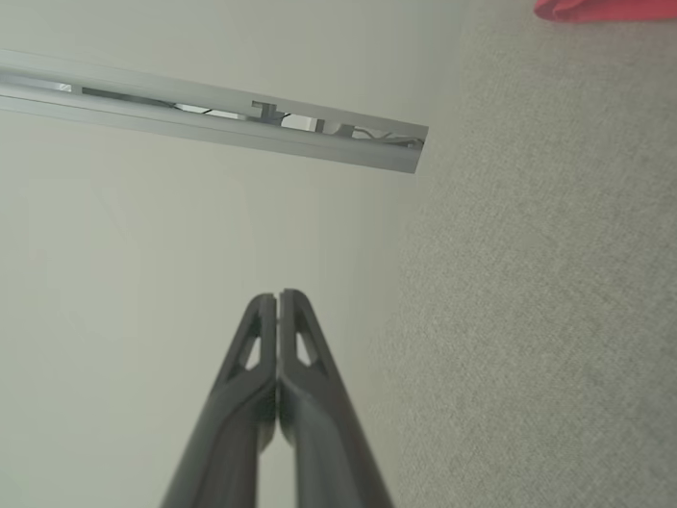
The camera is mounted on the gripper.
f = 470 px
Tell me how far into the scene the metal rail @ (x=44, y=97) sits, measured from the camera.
60.3cm.
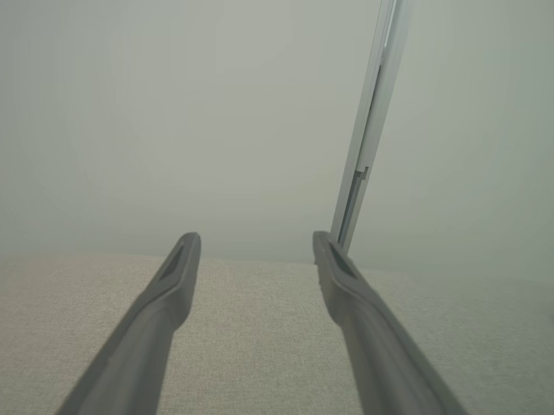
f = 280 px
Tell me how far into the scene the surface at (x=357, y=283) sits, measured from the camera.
7.9cm.
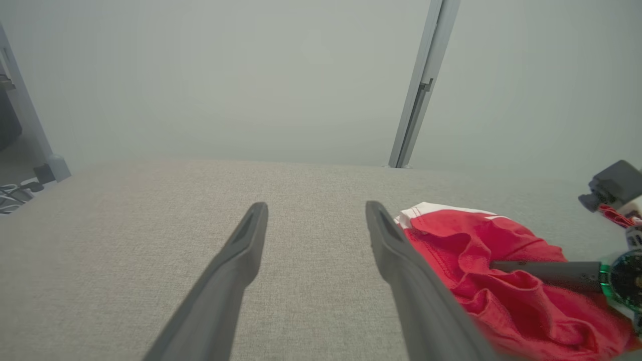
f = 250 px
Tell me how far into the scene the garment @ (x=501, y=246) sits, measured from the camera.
24.4cm.
